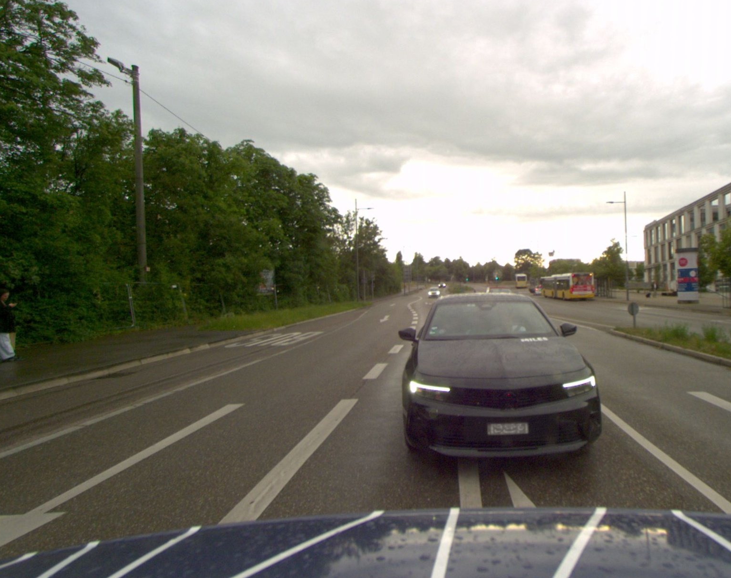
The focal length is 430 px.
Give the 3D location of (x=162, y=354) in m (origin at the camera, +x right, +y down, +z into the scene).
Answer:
(-5.30, 1.80, 13.36)

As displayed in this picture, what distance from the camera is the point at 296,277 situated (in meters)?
35.7

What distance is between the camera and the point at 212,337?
17.3m

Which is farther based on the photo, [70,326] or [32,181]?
[70,326]

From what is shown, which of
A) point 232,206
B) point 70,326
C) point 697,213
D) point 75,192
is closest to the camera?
point 70,326

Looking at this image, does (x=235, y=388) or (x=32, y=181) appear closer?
(x=235, y=388)

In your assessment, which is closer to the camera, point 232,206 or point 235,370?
point 235,370

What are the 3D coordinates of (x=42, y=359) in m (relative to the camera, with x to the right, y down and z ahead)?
(-7.96, 1.82, 13.13)

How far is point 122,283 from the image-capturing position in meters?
19.1

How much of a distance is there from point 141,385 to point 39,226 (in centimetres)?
855

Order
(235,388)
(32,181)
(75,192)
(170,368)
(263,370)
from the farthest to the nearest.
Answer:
(75,192)
(32,181)
(170,368)
(263,370)
(235,388)

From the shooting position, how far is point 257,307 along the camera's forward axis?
1155 inches

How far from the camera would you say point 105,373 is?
1101cm

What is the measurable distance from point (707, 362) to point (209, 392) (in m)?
9.54

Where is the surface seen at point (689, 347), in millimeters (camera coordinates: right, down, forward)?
(7846, 1413, 9059)

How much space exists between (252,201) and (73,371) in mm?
24398

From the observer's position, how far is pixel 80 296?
1725 centimetres

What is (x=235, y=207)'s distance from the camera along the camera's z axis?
31286 millimetres

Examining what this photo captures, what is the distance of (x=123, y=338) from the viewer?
715 inches

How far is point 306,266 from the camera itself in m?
38.5

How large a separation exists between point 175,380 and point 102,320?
10.9m

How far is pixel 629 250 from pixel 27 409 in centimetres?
4118

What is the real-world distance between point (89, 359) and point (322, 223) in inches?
1131
